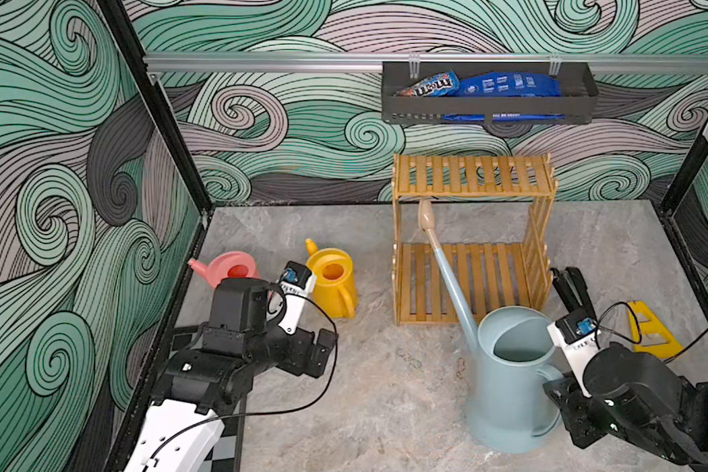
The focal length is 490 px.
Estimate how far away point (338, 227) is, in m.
1.208
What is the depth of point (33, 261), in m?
0.722
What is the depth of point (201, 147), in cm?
115.6
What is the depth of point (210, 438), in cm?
48.8
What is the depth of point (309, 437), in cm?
86.9
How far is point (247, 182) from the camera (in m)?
1.233
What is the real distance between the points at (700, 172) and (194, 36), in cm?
114.2
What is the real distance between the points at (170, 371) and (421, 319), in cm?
55.8
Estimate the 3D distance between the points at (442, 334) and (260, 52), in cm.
67.0
